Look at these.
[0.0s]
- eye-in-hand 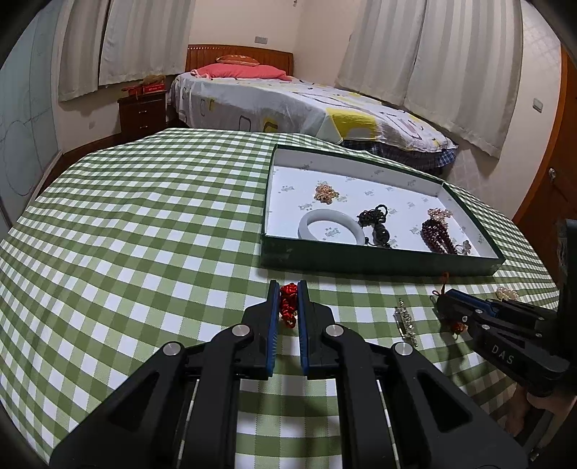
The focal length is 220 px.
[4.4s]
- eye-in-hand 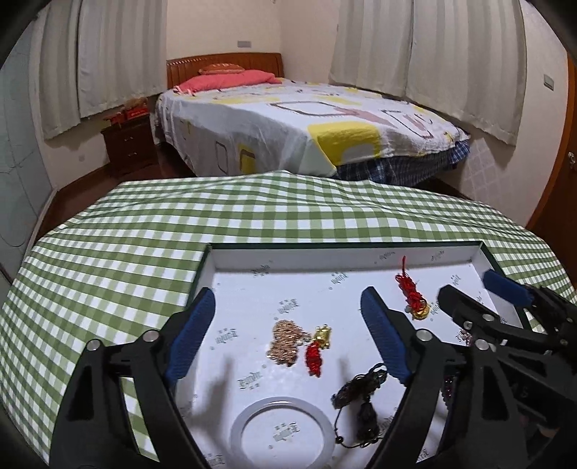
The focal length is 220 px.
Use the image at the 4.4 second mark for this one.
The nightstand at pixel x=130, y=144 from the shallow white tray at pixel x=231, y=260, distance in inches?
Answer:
approximately 76.3 inches
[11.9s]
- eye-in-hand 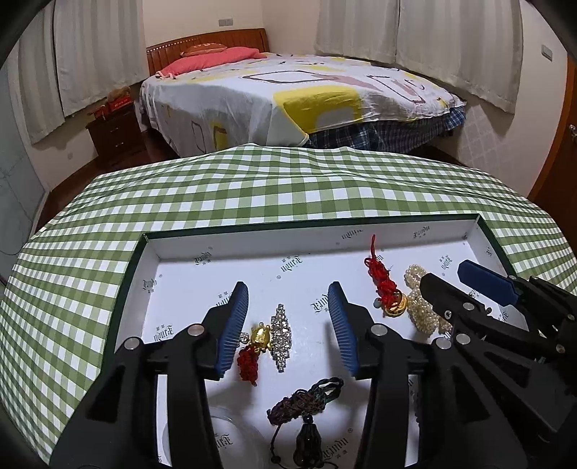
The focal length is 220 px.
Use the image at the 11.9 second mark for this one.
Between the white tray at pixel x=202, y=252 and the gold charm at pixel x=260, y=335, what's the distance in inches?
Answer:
approximately 3.4 inches
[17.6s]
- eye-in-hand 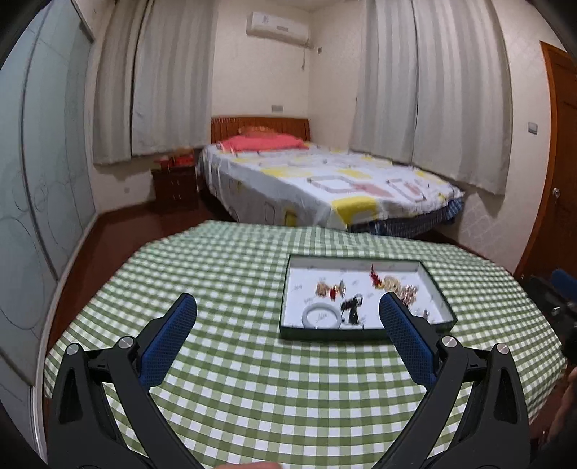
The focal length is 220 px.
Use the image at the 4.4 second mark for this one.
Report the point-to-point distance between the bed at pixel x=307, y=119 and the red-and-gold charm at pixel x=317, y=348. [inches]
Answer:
approximately 17.7 inches
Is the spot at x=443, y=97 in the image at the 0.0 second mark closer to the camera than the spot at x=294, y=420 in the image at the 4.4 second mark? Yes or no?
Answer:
no
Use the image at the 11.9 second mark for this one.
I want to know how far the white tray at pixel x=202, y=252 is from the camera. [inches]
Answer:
approximately 7.1 inches
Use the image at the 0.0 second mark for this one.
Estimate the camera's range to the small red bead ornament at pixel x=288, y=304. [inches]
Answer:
approximately 4.5 inches
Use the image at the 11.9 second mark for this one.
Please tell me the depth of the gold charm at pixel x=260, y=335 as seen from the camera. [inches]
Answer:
approximately 5.4 inches
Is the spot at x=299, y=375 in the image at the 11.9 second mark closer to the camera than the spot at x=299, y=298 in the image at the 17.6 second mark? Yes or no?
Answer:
yes
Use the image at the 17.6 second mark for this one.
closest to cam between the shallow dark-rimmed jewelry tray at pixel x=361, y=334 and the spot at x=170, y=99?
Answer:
the shallow dark-rimmed jewelry tray at pixel x=361, y=334
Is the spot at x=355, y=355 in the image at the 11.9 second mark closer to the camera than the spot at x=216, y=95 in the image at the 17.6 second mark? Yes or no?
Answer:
yes
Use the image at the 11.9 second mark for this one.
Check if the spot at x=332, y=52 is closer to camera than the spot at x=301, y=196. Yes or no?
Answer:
no
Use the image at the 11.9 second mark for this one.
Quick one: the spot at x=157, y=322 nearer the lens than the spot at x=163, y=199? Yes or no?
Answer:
yes
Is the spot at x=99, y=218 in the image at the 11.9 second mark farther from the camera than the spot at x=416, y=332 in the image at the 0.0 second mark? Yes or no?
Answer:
yes
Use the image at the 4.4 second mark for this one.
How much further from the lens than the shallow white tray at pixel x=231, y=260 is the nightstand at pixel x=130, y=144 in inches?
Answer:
approximately 48.0 inches
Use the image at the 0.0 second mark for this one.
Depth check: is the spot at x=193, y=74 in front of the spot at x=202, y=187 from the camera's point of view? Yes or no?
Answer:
no
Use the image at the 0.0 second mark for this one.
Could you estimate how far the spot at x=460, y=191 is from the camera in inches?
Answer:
approximately 20.2 inches
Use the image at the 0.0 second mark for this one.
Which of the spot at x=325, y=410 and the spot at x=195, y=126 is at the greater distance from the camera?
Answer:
the spot at x=195, y=126
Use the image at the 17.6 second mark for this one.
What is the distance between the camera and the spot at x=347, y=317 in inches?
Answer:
approximately 14.8 inches
